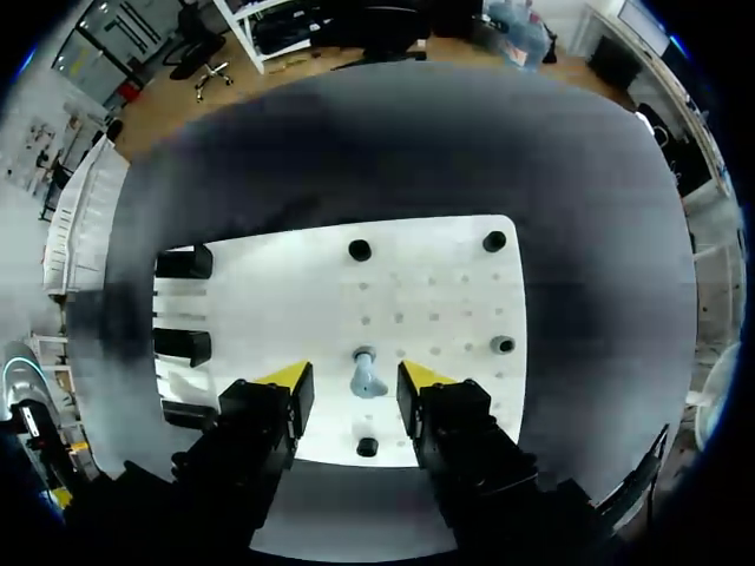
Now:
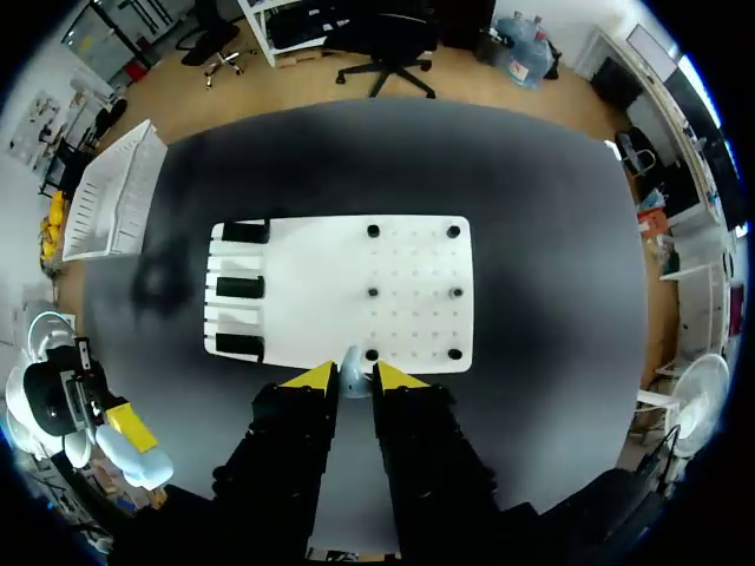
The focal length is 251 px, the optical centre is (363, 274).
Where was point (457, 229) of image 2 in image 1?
[499, 235]
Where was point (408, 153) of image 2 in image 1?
[409, 124]
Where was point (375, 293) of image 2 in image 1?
[368, 356]
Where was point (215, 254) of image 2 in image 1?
[158, 292]
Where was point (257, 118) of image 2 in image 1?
[213, 112]
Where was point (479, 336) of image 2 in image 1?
[532, 400]
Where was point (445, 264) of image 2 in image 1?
[483, 297]
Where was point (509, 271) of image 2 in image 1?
[573, 296]
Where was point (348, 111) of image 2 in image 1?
[321, 83]
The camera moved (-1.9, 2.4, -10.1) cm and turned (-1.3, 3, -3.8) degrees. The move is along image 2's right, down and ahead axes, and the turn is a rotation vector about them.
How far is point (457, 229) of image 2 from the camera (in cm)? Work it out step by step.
In image 1: (499, 235)
Lens distortion: too large to triangulate
Depth: about 23.0 cm
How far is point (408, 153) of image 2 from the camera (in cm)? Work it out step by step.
In image 1: (409, 124)
Lens distortion: too large to triangulate
Depth: about 26.4 cm
